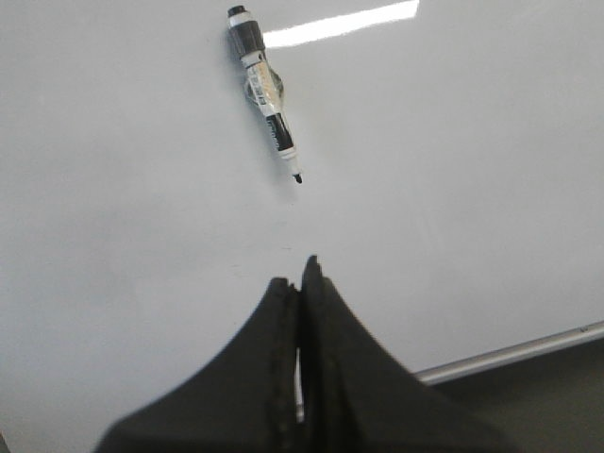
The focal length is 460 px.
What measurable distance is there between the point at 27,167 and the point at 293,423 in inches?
14.94

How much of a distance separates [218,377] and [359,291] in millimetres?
363

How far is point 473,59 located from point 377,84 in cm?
8.2

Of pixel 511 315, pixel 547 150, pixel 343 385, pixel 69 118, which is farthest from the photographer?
pixel 511 315

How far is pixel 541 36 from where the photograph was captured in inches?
15.13

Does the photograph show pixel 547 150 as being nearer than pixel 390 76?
No

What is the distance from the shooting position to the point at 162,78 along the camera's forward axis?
364mm

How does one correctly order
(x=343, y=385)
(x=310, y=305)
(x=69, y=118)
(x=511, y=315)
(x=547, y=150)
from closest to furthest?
(x=343, y=385) → (x=310, y=305) → (x=69, y=118) → (x=547, y=150) → (x=511, y=315)

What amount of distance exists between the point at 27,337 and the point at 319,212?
0.276 meters

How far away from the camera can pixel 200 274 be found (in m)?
0.406

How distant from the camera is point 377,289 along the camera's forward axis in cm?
42.8

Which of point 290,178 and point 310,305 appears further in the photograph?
point 290,178

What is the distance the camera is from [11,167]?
370 millimetres

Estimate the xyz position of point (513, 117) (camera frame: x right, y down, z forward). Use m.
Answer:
(0.181, -0.076, 0.400)

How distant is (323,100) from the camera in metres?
0.380

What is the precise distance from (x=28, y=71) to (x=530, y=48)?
399 mm

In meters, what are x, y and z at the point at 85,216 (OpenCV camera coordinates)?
(-0.180, 0.009, 0.385)

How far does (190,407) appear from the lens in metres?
0.062

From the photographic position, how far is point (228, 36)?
0.360 m

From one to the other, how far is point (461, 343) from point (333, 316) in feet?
1.307

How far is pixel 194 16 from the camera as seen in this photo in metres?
0.354

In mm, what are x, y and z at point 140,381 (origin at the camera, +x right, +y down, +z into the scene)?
(-149, 161, 426)

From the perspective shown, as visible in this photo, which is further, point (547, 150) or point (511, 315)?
point (511, 315)
